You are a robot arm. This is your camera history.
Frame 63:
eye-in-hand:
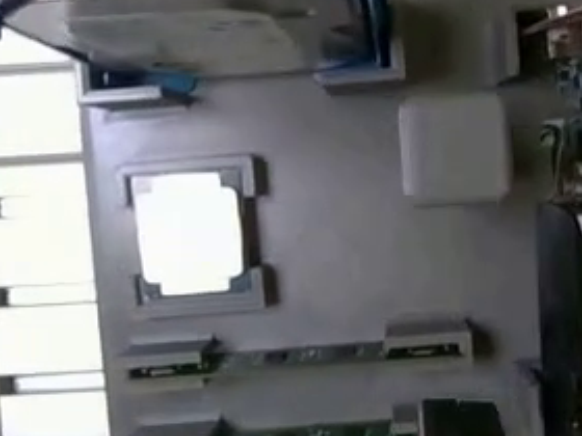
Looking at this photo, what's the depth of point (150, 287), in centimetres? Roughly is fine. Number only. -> 35
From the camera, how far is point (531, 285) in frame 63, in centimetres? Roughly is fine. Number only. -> 34
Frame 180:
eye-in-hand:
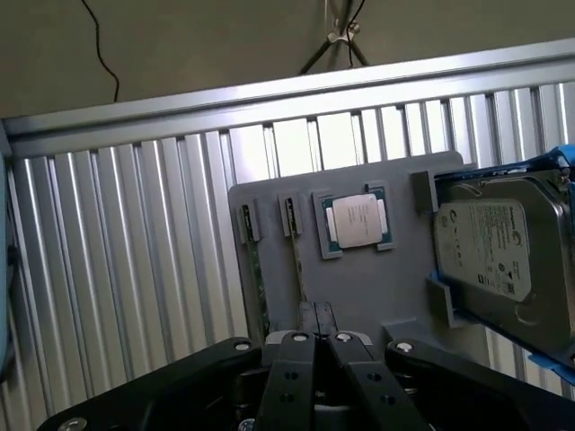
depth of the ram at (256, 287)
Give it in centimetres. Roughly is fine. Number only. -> 29
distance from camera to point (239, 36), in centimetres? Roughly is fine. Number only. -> 117
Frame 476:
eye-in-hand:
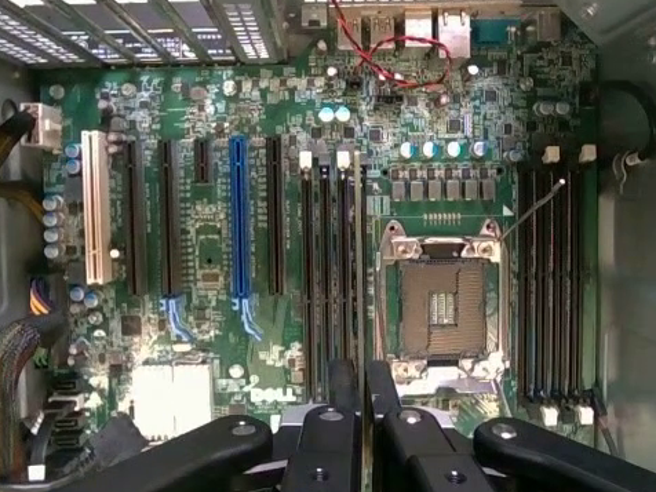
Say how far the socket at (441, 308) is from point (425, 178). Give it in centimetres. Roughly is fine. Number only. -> 8
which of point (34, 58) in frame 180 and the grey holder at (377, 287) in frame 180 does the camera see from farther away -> point (34, 58) in frame 180
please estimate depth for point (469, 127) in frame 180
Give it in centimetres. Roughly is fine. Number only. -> 32
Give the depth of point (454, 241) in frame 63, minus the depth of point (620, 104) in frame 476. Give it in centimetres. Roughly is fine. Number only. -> 5
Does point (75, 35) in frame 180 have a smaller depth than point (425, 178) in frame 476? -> no
